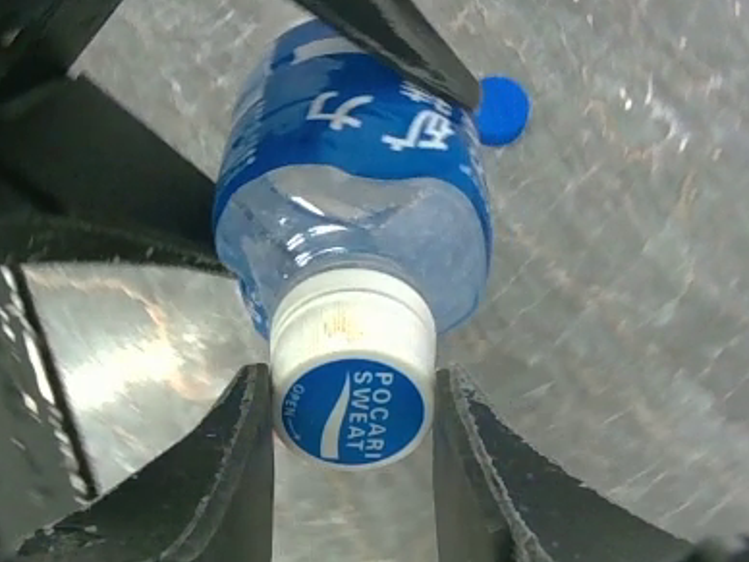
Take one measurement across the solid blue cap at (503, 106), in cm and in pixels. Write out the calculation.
Physical size ≈ 3.2 cm
Edge pixels: (496, 148), (509, 77)
Size in the image = √((509 − 496)² + (148 − 77)²) = 72 px
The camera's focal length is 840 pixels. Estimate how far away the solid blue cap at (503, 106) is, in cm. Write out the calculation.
Distance from the camera = focal length × physical size ÷ size in the image = 840 × 3.2 ÷ 72 = 37.3 cm
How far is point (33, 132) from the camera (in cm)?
18.4
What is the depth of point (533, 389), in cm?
35.7
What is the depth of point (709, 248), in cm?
36.9
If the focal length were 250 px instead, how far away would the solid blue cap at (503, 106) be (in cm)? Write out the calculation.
Distance from the camera = focal length × physical size ÷ size in the image = 250 × 3.2 ÷ 72 = 11.1 cm
